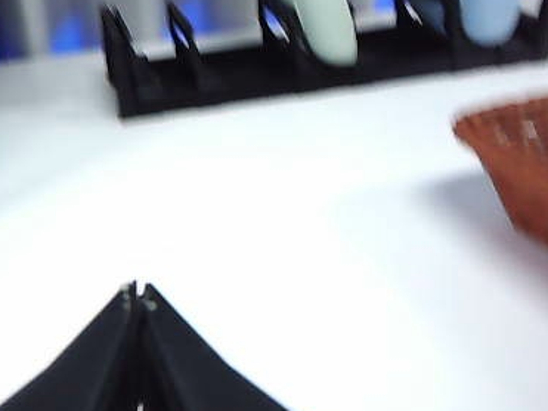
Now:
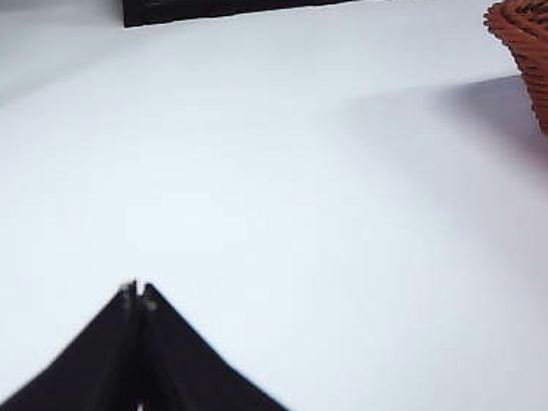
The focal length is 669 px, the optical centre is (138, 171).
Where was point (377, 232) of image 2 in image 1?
[358, 336]
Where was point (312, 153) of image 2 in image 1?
[297, 252]
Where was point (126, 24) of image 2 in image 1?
[122, 118]
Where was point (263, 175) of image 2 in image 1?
[251, 276]
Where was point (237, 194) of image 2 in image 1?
[225, 296]
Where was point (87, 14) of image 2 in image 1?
[86, 108]
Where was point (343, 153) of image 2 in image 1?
[326, 252]
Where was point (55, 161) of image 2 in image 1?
[53, 264]
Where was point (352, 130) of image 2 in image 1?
[335, 228]
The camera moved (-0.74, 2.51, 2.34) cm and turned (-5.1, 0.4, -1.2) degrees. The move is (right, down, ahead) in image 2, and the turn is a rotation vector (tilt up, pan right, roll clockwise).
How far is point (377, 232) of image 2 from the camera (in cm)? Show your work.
Match in image 1: (358, 336)
Lens distortion: small
With the camera's turn undone = (358, 336) rotated by (5.1, -0.4, 1.2) degrees = (346, 278)
Disparity in y = 278 - 232 = 46 px
Pixels from centre = 278 - 171 = 107 px
Depth = (focal length * move down - pixels from centre * move ahead) / disparity = (669 * 2.51 - 107 * 2.34) / 46 = (1679.19 - 250.38) / 46 = 1428.81 / 46 = 31.1 cm
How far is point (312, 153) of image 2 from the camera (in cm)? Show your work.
Match in image 1: (297, 252)
Lens distortion: small
With the camera's turn undone = (297, 252) rotated by (5.1, -0.4, 1.2) degrees = (290, 195)
Disparity in y = 195 - 153 = 42 px
Pixels from centre = 195 - 171 = 24 px
Depth = (focal length * move down - pixels from centre * move ahead) / disparity = (669 * 2.51 - 24 * 2.34) / 42 = (1679.19 - 56.16) / 42 = 1623.03 / 42 = 38.6 cm
